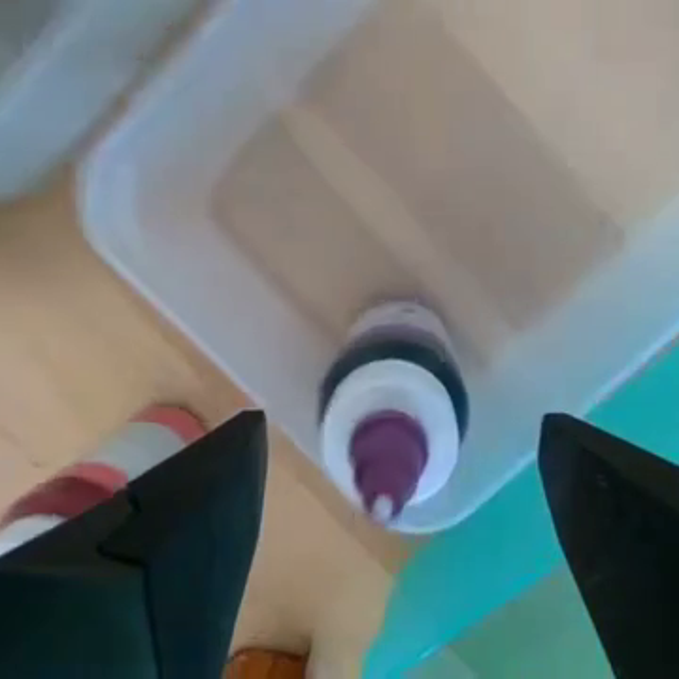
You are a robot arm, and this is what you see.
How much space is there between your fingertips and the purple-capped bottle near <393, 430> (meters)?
0.005 meters in a straight line.

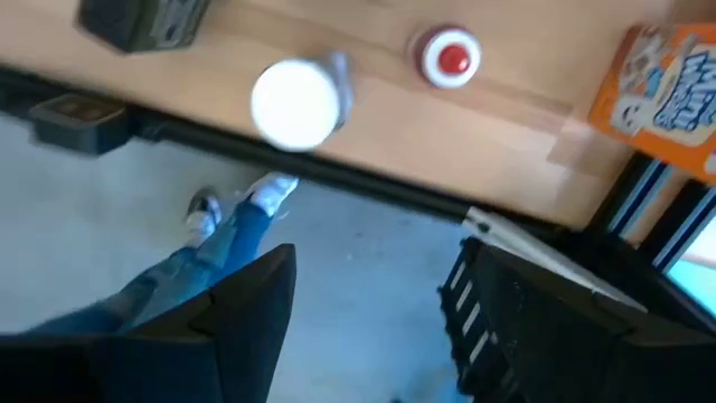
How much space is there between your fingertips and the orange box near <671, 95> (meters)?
0.217 meters in a straight line.

